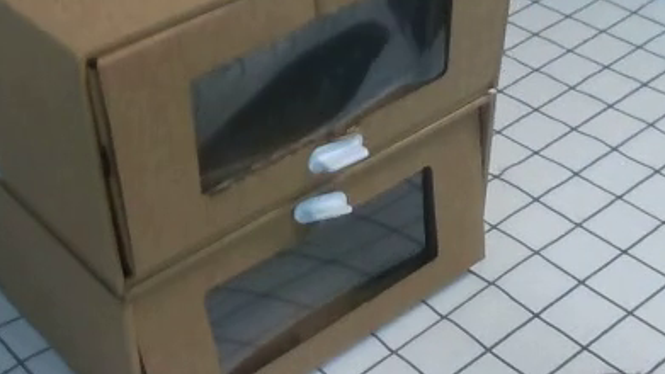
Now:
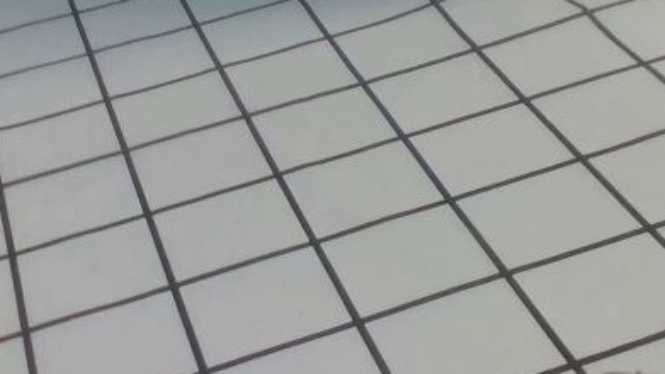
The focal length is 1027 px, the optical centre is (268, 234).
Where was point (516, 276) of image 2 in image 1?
out of view
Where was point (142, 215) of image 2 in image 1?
out of view
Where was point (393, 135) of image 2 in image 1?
out of view
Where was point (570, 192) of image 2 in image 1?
out of view
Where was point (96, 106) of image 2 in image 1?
out of view
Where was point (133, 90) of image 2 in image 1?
out of view
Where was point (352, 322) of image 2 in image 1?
out of view
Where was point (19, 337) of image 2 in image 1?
out of view
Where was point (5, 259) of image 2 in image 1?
out of view
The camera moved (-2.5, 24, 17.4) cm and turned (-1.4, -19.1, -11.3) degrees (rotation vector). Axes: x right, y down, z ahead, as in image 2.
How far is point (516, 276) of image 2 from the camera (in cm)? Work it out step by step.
Same point in image 1: out of view, so can't triangulate
Estimated depth ≈ 31.7 cm
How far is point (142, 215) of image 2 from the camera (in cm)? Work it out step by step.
Same point in image 1: out of view, so can't triangulate
Estimated depth ≈ 36.1 cm
